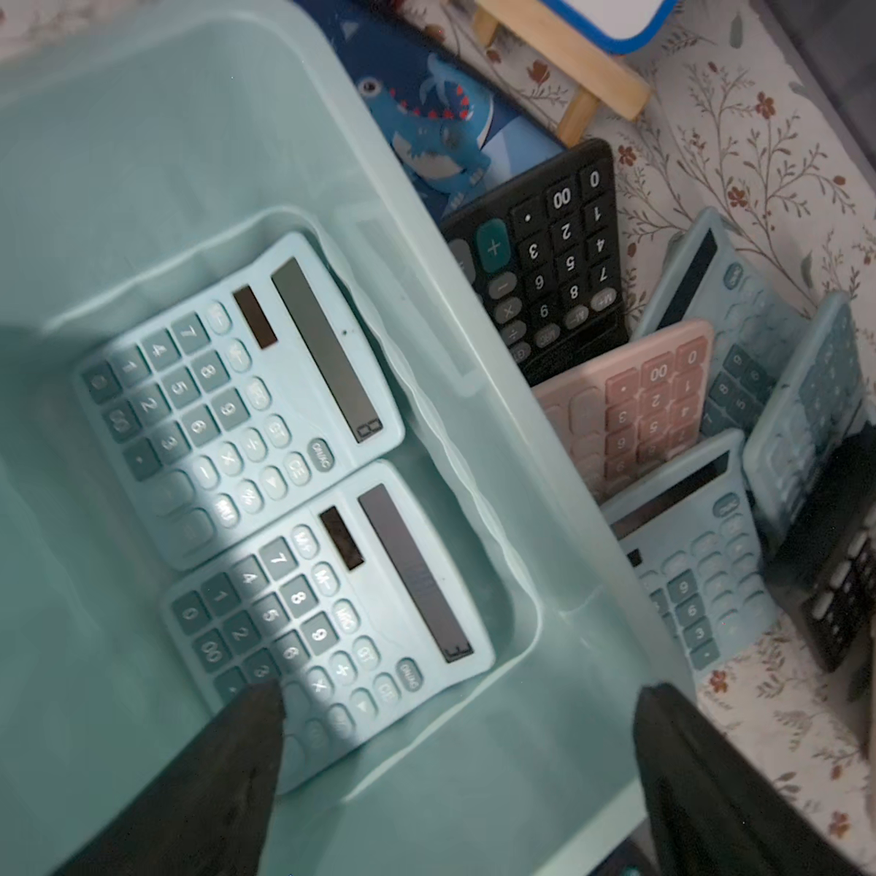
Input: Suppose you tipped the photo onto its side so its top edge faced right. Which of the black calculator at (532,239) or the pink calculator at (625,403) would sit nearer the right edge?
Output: the black calculator
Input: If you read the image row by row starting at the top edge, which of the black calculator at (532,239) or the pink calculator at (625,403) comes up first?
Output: the black calculator
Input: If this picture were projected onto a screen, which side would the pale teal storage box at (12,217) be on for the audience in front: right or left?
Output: left
